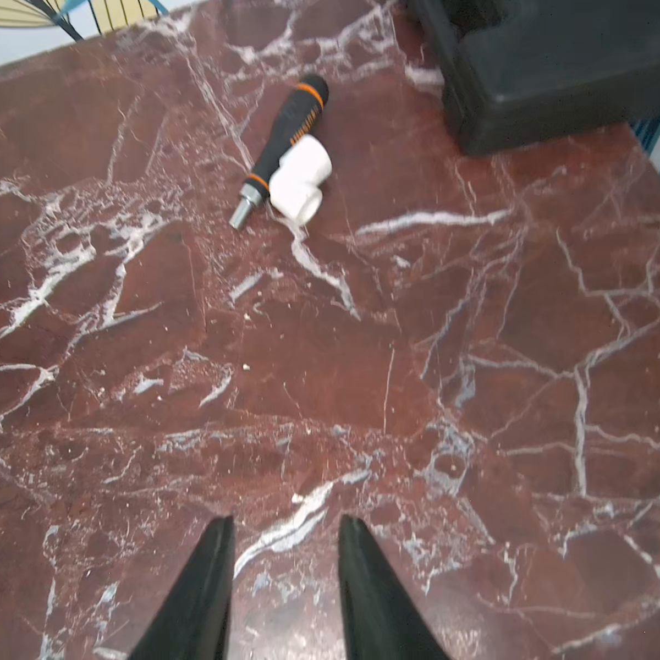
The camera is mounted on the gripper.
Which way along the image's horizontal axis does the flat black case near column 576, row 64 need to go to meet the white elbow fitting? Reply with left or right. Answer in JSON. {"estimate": "left"}
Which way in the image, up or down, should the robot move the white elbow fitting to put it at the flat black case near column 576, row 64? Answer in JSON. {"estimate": "up"}
